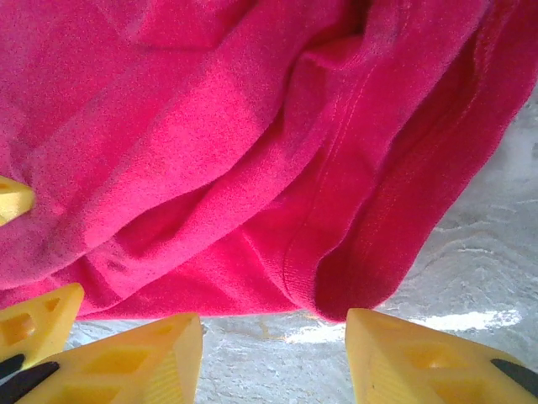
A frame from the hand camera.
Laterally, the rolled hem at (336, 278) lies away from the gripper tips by 26mm right.
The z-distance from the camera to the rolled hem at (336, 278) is 130mm.
